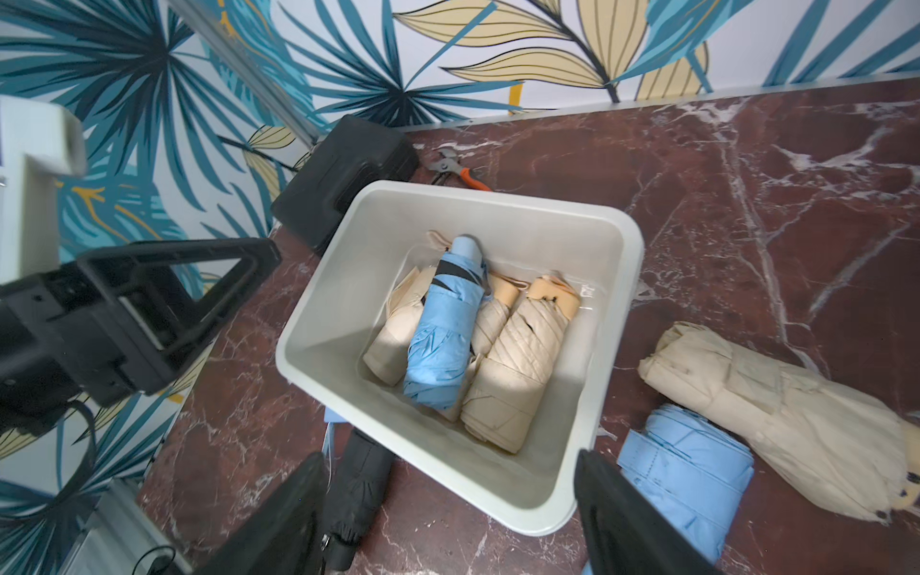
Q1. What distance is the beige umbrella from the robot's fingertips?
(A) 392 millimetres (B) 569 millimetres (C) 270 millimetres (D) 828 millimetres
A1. C

